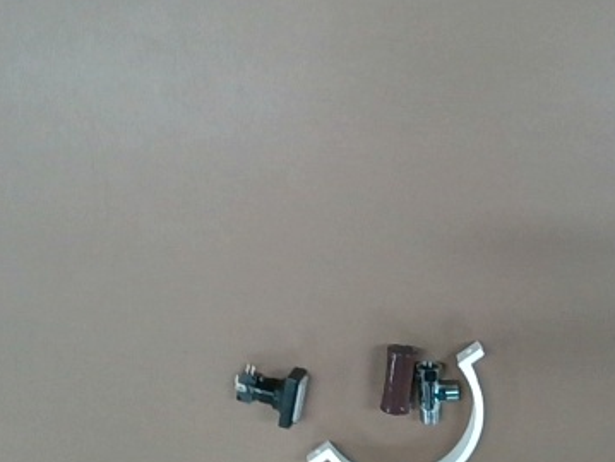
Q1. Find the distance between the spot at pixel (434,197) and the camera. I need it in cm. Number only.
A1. 60.2

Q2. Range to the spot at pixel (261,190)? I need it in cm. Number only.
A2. 61.4

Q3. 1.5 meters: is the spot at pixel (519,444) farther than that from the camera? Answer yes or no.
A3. no

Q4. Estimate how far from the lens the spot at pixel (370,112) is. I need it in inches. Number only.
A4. 23.5

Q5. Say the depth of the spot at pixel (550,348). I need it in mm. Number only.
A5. 610

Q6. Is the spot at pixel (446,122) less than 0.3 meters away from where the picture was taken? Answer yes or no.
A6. no

